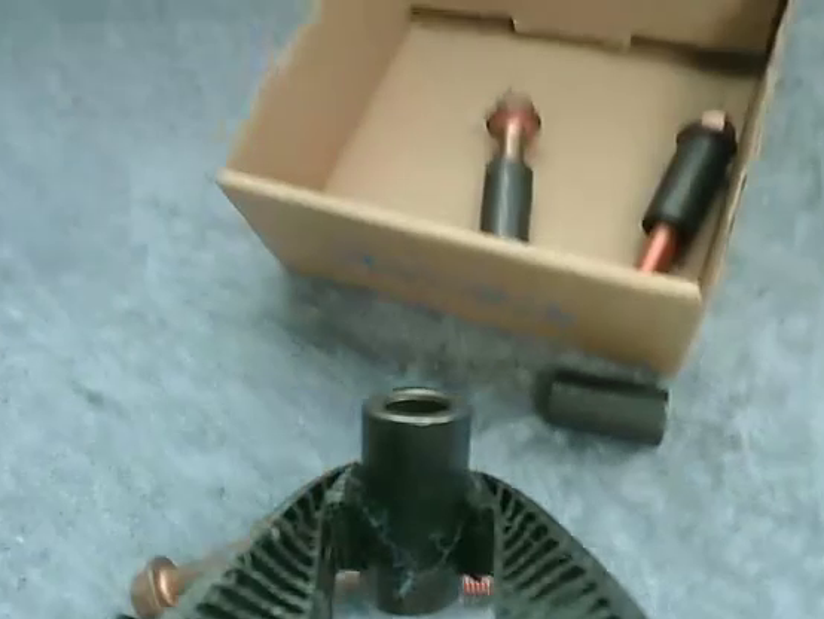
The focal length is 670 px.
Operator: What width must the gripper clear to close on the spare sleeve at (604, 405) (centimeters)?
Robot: 1.8 centimeters.
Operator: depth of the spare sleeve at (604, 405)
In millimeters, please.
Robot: 201 millimeters.
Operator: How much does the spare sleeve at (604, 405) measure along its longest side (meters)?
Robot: 0.044 meters.
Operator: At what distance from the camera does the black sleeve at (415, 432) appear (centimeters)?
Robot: 10.3 centimeters.
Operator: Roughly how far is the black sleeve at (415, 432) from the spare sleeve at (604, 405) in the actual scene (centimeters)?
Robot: 11.0 centimeters.
